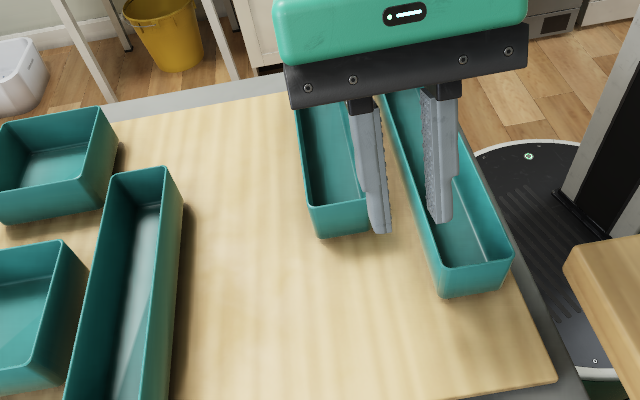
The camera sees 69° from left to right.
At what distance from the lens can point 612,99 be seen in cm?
79.2

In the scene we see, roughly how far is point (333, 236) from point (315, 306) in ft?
0.20

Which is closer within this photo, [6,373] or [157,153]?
[6,373]

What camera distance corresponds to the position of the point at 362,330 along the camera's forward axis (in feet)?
1.07

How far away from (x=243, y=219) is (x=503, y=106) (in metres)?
1.43

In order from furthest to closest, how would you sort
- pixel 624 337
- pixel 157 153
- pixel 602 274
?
pixel 157 153 → pixel 602 274 → pixel 624 337

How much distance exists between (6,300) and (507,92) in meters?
1.63

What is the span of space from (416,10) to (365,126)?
0.197ft

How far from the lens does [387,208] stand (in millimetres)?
260

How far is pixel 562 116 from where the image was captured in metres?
1.54

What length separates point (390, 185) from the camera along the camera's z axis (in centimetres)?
40.6

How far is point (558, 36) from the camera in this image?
181.0 centimetres

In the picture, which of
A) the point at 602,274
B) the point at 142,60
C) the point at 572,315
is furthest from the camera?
the point at 142,60

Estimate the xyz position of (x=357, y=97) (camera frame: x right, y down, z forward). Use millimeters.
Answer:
(17, -47, 216)

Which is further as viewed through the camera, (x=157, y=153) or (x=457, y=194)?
(x=157, y=153)

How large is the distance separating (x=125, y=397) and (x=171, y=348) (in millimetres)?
41

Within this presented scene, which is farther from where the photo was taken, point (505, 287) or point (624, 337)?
point (505, 287)

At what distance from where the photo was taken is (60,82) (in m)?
2.05

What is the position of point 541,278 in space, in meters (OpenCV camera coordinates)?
(0.430, 0.153, 0.909)

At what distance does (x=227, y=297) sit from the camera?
357mm

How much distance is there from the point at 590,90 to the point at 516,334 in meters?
1.58

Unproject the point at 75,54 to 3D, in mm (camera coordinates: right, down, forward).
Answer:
(-1138, -677, 2179)

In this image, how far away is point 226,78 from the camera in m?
1.91
